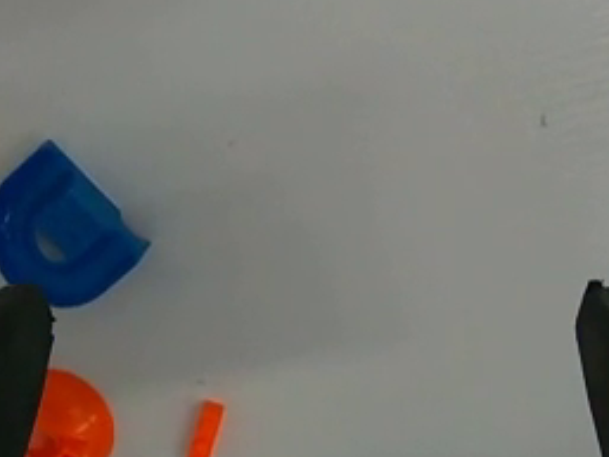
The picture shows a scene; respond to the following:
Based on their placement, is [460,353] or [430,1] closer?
[430,1]

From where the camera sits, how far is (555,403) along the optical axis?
32.2 centimetres

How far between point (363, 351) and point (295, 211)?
0.055m

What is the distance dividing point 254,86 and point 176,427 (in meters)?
0.126

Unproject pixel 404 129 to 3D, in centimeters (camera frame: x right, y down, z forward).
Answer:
(3.2, -3.2, 29.4)

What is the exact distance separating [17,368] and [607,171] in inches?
8.34

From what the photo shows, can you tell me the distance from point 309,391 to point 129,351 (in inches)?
2.52

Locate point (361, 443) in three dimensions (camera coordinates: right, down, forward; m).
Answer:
(0.020, 0.076, 0.332)

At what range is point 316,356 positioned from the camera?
1.057 feet

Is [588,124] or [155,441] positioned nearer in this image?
[588,124]

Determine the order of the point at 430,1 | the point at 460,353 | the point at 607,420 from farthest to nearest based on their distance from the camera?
the point at 460,353, the point at 430,1, the point at 607,420

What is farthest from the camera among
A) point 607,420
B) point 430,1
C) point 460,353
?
point 460,353

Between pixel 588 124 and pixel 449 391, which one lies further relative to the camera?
pixel 449 391

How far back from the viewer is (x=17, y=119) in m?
0.302

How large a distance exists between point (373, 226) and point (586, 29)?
0.092 metres

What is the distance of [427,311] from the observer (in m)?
0.314

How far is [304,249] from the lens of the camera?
31.0cm

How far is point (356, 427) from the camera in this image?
33.0cm

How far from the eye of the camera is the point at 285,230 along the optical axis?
308 millimetres

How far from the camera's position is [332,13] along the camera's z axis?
0.284m

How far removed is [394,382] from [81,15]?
0.525ft

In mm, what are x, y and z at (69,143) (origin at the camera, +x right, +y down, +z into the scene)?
(-75, -28, 303)

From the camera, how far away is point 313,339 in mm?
320
